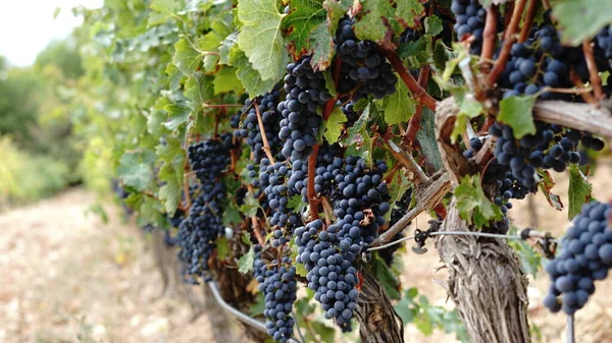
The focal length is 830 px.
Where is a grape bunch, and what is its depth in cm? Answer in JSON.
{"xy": [344, 234], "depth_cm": 95.8}
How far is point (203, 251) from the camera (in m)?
1.363
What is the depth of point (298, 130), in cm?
92.6
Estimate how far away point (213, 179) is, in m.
1.288
